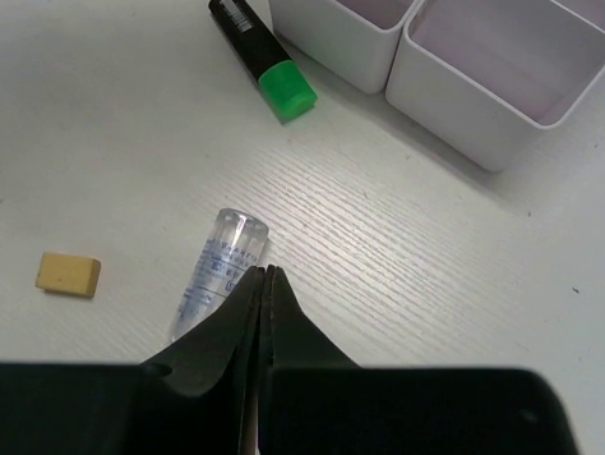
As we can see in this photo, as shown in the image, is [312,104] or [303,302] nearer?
[303,302]

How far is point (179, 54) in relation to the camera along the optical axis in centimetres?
34.3

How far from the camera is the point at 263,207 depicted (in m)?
0.315

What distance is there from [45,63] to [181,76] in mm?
99

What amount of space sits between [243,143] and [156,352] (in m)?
0.141

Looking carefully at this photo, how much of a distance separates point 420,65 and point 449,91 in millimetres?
21

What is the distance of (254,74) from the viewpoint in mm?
329

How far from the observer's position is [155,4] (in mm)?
354

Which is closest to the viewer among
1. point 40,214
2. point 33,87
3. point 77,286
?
point 77,286

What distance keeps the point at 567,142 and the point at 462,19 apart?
106 mm

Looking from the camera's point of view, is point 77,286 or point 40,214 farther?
point 40,214

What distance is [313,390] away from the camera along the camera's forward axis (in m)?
0.033

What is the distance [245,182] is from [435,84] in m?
0.128

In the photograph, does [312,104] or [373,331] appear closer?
[373,331]

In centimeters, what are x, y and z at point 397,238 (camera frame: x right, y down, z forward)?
(5.8, 0.7, 30.9)

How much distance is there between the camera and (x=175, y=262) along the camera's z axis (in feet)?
1.005

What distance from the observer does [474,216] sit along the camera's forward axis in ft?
1.023

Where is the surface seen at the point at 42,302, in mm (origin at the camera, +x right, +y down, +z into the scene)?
(-160, 46, 301)

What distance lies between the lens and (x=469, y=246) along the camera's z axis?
30.7 cm

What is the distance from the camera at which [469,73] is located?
0.326 metres

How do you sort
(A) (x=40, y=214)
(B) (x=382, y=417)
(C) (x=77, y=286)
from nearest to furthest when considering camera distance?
(B) (x=382, y=417) → (C) (x=77, y=286) → (A) (x=40, y=214)

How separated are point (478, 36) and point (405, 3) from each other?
4.8 centimetres

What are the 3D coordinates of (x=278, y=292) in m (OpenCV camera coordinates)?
(-0.006, 0.016, 0.121)
